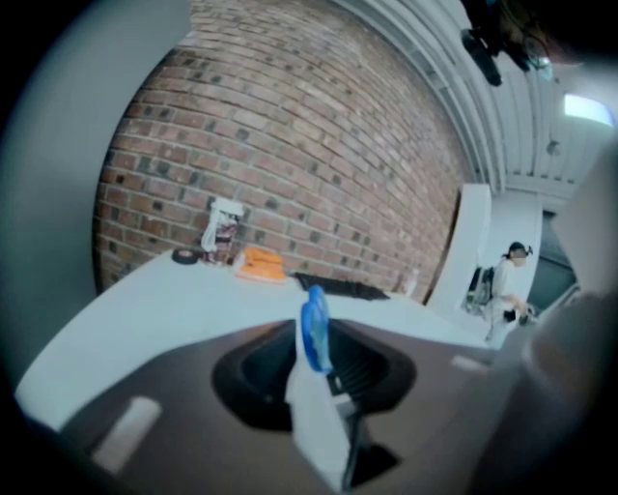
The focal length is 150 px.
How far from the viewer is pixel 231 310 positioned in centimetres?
23.7

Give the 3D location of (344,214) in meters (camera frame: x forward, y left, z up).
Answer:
(0.561, -0.136, 0.133)

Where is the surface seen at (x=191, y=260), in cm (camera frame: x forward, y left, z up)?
(31.9, 30.8, -3.4)

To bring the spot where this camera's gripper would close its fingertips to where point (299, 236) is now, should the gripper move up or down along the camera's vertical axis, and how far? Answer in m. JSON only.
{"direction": "up", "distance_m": 0.093}

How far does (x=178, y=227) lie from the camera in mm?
352

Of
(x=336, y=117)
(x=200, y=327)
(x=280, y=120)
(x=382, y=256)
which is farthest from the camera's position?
(x=382, y=256)

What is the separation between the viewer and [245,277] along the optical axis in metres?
0.368

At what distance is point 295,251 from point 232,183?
30.8cm

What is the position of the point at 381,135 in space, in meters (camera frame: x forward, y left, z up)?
(0.539, -0.334, 0.519)

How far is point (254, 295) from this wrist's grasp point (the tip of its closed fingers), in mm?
253

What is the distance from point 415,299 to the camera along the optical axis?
3.451ft

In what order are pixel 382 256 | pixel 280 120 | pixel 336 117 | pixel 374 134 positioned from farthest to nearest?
pixel 382 256 > pixel 374 134 > pixel 336 117 > pixel 280 120

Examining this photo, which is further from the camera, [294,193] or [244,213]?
[294,193]

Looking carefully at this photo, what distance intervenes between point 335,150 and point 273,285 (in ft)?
1.693

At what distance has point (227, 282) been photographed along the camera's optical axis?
0.318m

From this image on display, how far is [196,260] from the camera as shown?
0.337 metres

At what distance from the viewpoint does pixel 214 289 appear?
273mm

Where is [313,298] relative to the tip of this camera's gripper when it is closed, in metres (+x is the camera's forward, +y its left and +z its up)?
(0.007, 0.005, 0.011)

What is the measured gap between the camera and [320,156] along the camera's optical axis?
1.526 feet

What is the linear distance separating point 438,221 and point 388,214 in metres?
0.679

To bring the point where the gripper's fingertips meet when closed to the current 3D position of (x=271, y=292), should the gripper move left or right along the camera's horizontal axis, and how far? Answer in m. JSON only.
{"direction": "left", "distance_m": 0.106}

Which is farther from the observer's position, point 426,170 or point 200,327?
point 426,170

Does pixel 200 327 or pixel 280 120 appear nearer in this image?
pixel 200 327

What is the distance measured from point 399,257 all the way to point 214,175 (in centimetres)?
95.4

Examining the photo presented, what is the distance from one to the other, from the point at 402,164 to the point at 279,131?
0.626m

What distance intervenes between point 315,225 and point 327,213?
0.068 meters

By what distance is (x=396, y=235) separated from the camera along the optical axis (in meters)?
0.723
